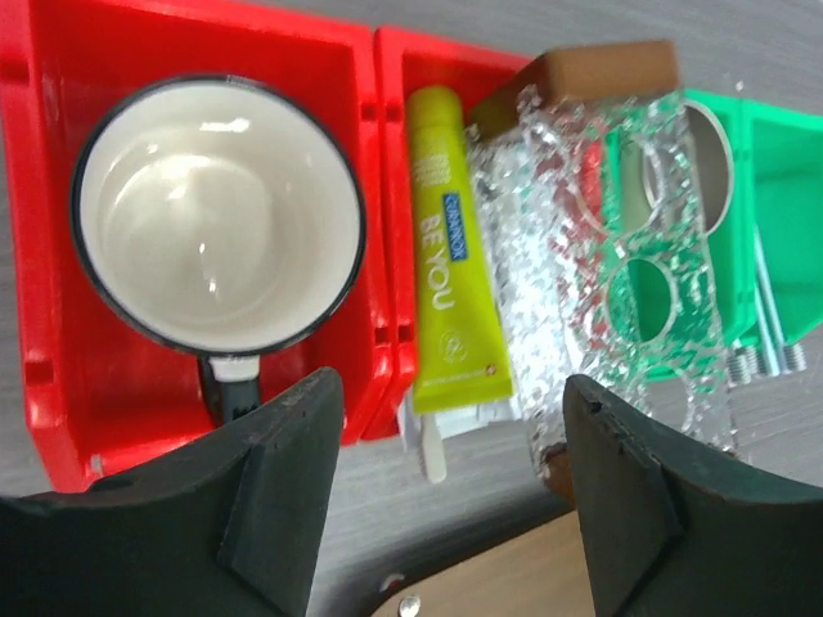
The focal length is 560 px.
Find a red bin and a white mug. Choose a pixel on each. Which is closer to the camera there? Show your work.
Red bin: at (31, 256), depth: about 16.4 cm
White mug: at (216, 211), depth: about 18.6 cm
Depths: 16.4 < 18.6
Answer: red bin
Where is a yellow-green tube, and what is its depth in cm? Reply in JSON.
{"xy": [453, 275], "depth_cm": 23.1}
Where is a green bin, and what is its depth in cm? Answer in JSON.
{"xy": [803, 219], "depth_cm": 42.1}
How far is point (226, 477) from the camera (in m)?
0.075
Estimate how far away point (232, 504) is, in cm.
7.4
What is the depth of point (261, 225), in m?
0.190
